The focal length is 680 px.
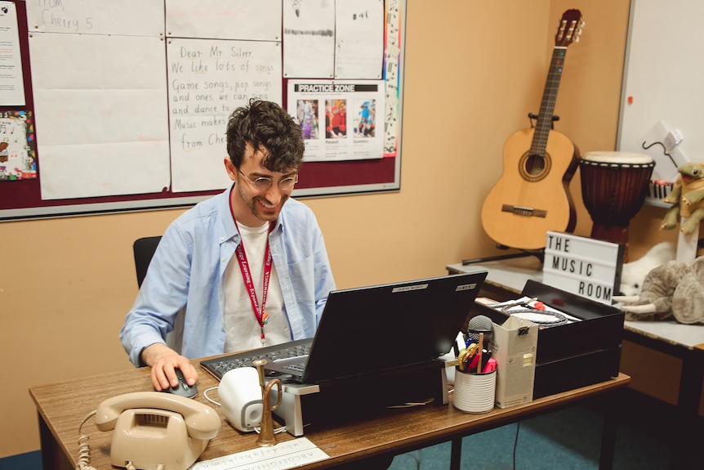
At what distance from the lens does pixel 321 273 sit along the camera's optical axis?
2141 millimetres

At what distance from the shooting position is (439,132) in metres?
3.46

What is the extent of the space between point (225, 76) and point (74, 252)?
923 millimetres

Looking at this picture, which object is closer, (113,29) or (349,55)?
(113,29)

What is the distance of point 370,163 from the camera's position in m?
3.25

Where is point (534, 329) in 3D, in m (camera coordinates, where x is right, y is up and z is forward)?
(0.42, -0.22, 1.57)

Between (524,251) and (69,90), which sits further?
(524,251)

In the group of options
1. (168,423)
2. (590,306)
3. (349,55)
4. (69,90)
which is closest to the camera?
(168,423)

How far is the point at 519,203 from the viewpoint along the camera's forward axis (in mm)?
3275

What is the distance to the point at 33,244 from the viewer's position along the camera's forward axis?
2.53 meters

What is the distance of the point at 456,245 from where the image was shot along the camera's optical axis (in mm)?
3646

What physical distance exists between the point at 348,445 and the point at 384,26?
227 cm

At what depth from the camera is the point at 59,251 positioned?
8.46ft

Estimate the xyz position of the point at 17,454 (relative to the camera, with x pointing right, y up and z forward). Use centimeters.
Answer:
(-130, -85, 264)

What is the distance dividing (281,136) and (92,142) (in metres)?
1.11

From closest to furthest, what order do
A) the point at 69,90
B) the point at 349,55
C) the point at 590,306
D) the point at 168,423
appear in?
the point at 168,423 → the point at 590,306 → the point at 69,90 → the point at 349,55

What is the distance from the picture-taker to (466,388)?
60.1 inches

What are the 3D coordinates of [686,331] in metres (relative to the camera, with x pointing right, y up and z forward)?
(1.22, -0.35, 2.48)

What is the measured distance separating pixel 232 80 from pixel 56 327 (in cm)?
120

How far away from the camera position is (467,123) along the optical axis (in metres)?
3.55

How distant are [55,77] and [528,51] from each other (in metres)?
2.41

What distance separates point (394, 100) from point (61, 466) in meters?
2.28

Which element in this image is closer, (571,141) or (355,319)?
(355,319)
